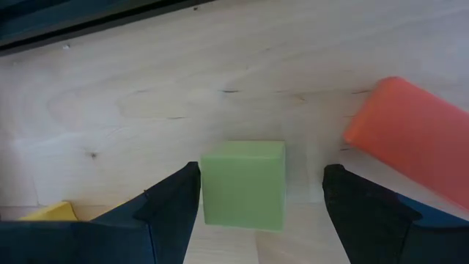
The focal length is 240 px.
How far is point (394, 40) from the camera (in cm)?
9.5
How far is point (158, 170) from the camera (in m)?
0.126
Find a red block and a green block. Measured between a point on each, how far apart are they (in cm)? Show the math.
Red block: pixel (409, 127), depth ≈ 8.6 cm
Green block: pixel (243, 166), depth ≈ 8.8 cm
Gap in the image plane ≈ 6.3 cm
Depth gap = 8.8 − 8.6 = 0.2 cm
Total distance = √(gap in the image plane² + depth gap²) = √(6.3² + 0.2²) = 6.3 cm
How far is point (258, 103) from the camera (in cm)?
11.0
